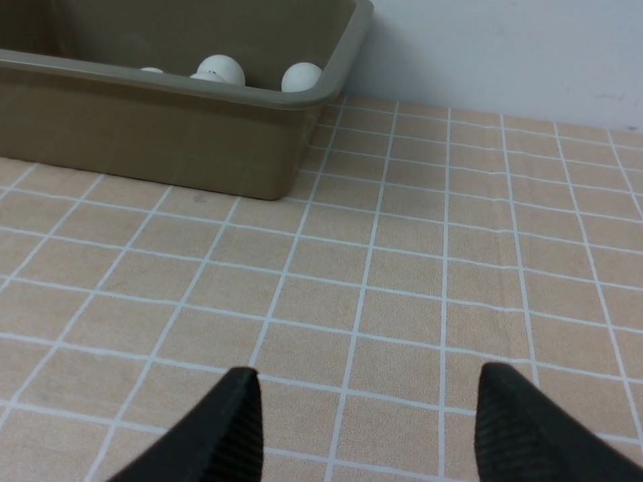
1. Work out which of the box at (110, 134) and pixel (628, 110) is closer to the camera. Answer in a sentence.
Between the box at (110, 134) and pixel (628, 110), the one more in the foreground is the box at (110, 134).
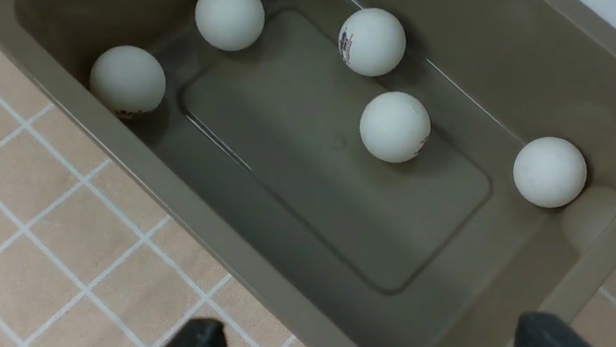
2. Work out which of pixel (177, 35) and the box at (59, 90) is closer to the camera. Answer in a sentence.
Between pixel (177, 35) and the box at (59, 90), the one more in the foreground is the box at (59, 90).
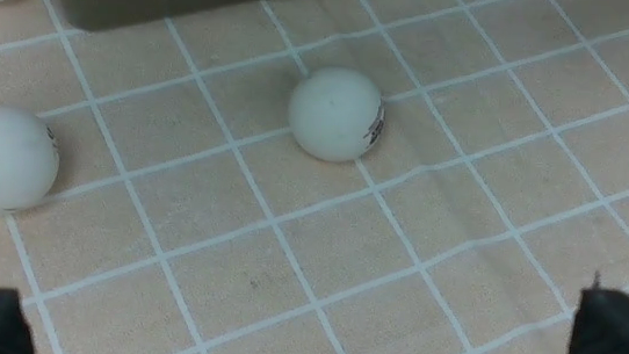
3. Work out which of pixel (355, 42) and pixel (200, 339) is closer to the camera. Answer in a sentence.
Between pixel (355, 42) and pixel (200, 339), the one more in the foreground is pixel (200, 339).
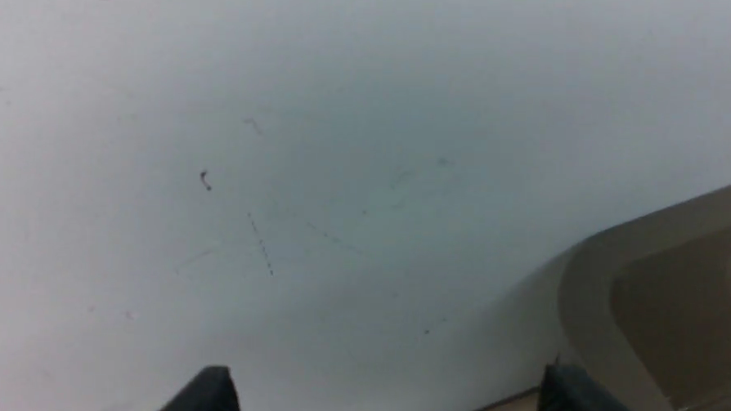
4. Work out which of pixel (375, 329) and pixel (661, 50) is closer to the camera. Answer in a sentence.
Between pixel (375, 329) and pixel (661, 50), the one more in the foreground is pixel (661, 50).
